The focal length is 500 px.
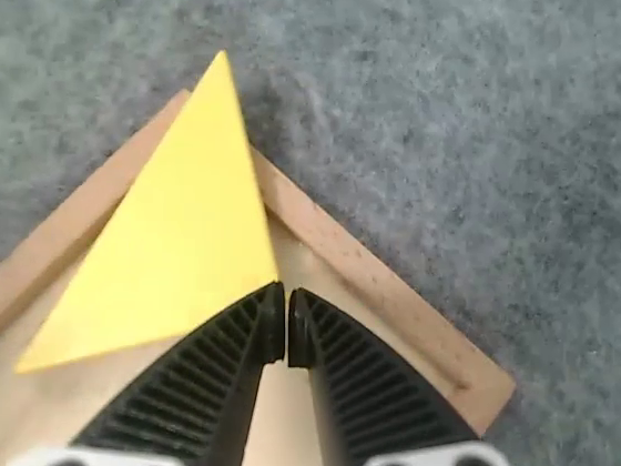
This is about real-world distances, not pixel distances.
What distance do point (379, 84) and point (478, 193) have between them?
45 mm

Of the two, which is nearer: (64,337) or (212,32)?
(64,337)

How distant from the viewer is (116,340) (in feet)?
0.412

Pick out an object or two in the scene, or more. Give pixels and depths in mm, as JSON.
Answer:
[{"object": "yellow triangle", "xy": [170, 247], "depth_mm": 127}]

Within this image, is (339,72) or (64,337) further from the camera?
(339,72)

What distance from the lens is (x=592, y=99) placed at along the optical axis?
6.25 inches

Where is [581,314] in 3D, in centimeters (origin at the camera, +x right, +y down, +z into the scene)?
(7.9, 2.4, 15.0)

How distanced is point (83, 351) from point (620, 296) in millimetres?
150

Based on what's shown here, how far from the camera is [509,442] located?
144 millimetres

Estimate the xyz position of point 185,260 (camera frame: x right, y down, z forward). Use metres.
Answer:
(-0.031, 0.007, 0.127)

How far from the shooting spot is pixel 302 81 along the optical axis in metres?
0.154

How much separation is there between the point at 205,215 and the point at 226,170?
0.013 m

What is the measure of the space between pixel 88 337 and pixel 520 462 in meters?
0.121

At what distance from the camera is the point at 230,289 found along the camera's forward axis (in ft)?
0.417

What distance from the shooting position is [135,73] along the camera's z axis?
0.151 meters

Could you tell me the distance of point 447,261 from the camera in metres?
0.149

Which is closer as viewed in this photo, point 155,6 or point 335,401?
point 335,401

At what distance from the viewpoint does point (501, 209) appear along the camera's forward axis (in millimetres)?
152
